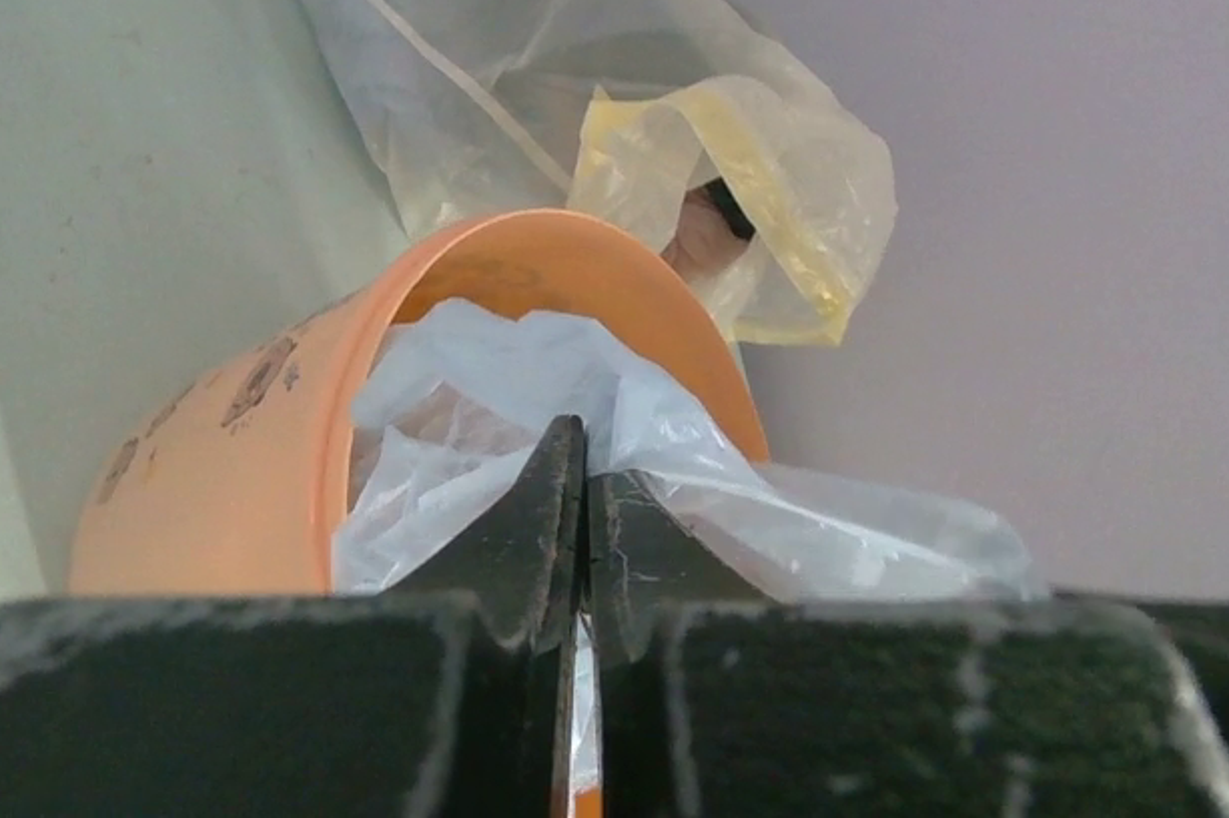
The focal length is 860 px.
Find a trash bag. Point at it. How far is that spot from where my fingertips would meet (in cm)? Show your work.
Where the fingertips would meet: at (587, 443), depth ≈ 14.9 cm
Trash bag: at (558, 81), depth ≈ 54.4 cm
Forward = object depth - fingertip depth = 54.4 - 14.9 = 39.5 cm
Right of the fingertips ≈ -2.2 cm
Down from the fingertips ≈ -18.1 cm
Straight-line distance = √(forward² + right² + down²) = √(39.5² + (-2.2)² + (-18.1)²) = 43.5 cm
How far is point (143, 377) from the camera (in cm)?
43.4
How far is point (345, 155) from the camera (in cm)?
56.6
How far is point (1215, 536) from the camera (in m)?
0.676
